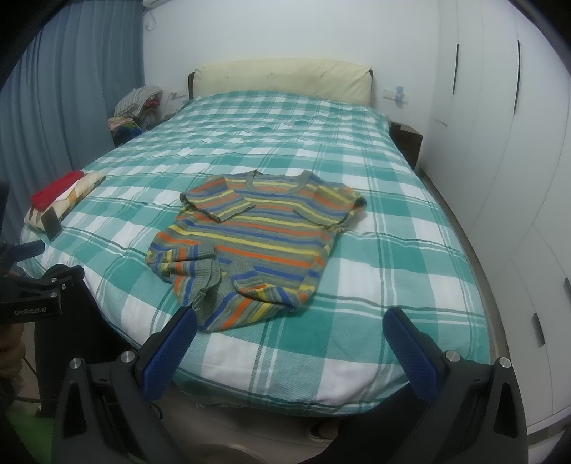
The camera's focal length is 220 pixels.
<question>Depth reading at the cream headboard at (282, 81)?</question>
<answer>4.7 feet</answer>
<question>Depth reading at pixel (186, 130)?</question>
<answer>3.9 feet</answer>
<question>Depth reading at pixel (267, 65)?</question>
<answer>4.5 feet</answer>
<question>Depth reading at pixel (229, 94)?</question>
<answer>4.9 feet</answer>
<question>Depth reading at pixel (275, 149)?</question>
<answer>2.5 feet</answer>
